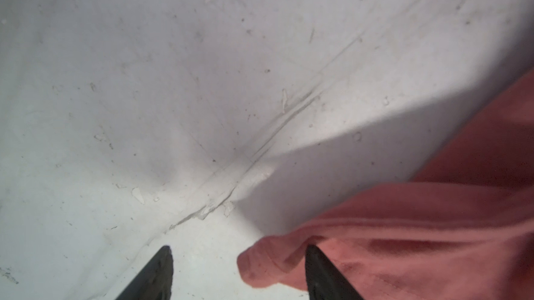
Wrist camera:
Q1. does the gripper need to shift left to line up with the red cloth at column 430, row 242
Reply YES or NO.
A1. NO

